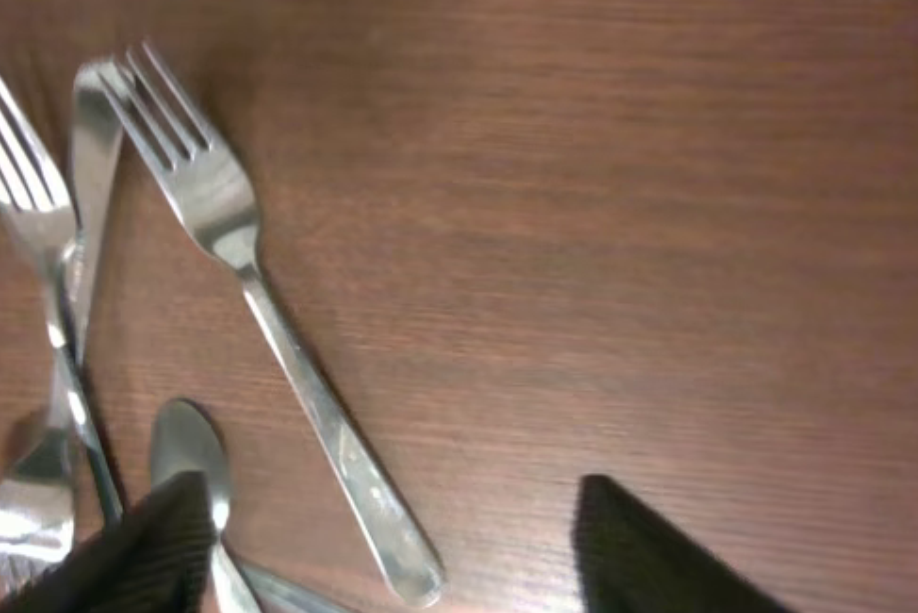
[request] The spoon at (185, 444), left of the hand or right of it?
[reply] Left
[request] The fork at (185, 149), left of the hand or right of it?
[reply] Left
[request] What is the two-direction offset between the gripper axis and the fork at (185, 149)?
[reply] 6.6 cm left and 2.7 cm up
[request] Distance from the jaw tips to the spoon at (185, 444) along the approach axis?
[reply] About 9.0 cm
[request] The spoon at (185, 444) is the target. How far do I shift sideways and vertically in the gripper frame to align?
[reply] 6.7 cm left and 6.3 cm down
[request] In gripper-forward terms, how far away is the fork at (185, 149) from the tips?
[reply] About 12.7 cm
